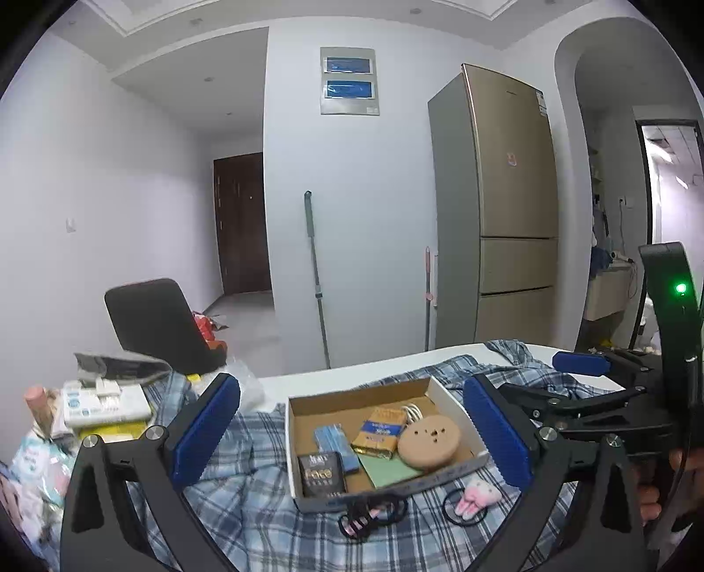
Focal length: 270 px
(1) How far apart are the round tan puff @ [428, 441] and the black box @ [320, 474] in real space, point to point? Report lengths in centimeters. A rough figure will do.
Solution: About 13cm.
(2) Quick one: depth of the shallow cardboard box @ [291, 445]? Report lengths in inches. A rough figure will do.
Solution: About 12in.
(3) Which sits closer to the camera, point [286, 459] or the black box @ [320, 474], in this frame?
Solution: The black box @ [320, 474].
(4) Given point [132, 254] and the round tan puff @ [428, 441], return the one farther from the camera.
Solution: Point [132, 254].
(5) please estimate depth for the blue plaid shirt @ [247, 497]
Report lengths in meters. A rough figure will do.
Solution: About 0.23m.
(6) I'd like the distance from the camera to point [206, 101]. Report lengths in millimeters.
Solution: About 1912mm.
